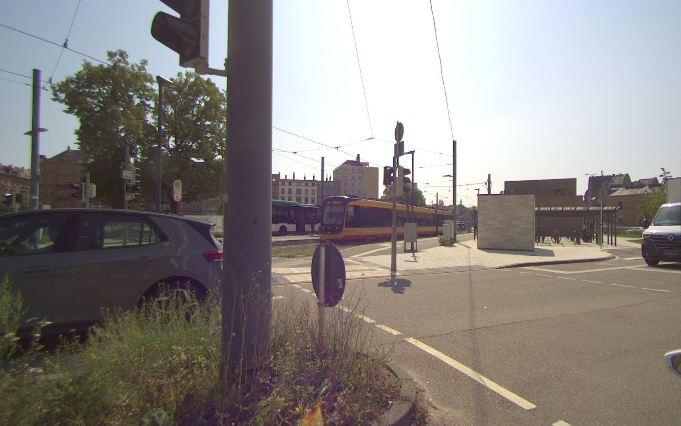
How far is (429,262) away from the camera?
40.0 feet

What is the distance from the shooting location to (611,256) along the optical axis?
1468 centimetres

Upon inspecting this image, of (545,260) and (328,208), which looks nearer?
(545,260)

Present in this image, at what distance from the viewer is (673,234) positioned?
11.8 m

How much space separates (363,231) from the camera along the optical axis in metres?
26.9

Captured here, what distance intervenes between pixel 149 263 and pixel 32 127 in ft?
48.5

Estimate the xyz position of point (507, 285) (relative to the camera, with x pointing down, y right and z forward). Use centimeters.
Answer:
(153, 371, 791)

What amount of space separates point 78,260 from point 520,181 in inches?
2227

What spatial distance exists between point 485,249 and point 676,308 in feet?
36.0

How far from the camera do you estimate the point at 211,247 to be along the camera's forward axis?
4.44 meters

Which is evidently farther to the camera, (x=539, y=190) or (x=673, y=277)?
(x=539, y=190)

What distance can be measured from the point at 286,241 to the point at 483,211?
489 inches

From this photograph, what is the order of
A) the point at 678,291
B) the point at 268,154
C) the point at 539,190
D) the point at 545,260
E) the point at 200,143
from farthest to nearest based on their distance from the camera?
the point at 539,190, the point at 200,143, the point at 545,260, the point at 678,291, the point at 268,154

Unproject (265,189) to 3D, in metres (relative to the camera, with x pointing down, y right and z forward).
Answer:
(-0.18, -0.57, 2.54)

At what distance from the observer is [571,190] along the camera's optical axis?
48.7 meters

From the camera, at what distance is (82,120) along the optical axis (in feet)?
124

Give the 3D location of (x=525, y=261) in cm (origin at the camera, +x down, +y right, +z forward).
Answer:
(158, 659, 1261)

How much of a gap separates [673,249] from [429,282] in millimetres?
9819

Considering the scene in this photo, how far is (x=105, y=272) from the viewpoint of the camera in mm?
3851

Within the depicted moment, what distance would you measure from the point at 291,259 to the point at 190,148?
35.9 m

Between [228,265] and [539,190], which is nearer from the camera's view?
[228,265]

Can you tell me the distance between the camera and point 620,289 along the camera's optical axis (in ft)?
24.6

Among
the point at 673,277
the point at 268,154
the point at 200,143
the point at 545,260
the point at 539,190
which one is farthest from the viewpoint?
the point at 539,190
